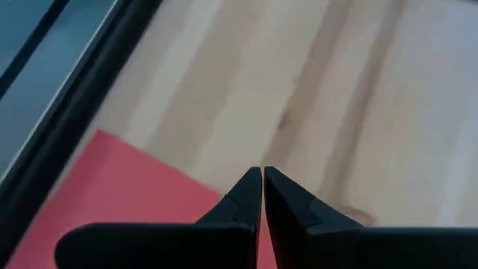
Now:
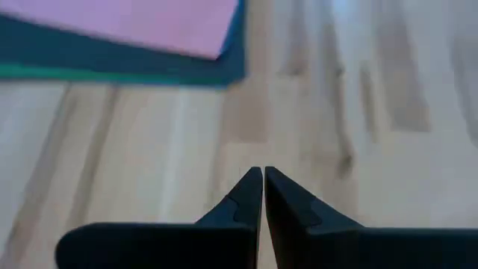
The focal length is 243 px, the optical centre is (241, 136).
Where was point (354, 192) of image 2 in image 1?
out of view
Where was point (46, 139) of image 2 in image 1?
[320, 26]
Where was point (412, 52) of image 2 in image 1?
out of view
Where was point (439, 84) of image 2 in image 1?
out of view
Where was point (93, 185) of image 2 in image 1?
[375, 93]
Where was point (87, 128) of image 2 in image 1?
[369, 26]
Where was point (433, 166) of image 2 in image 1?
out of view
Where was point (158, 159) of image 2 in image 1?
[460, 85]
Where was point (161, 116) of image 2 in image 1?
[468, 33]
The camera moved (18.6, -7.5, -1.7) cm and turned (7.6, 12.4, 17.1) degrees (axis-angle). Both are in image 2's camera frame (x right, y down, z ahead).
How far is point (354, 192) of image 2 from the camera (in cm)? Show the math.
Match in image 1: out of view, so can't triangulate
Estimated depth ≈ 22.9 cm
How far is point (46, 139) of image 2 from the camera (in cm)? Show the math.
Match in image 1: (320, 26)
Lens distortion: small
Corrected for the turn = (320, 26) rotated by (-7.6, -12.4, -17.1) degrees = (235, 56)
Shift in x = 235 - 46 = 189 px
Pixels from centre = 235 - 241 = -6 px
Depth = (focal length · move right - pixels from centre · move ahead) / shift = (243 · 18.6 - (-6) · (-1.7)) / 189 = (4519.8 - 10.2) / 189 = 4509.6 / 189 = 23.9 cm
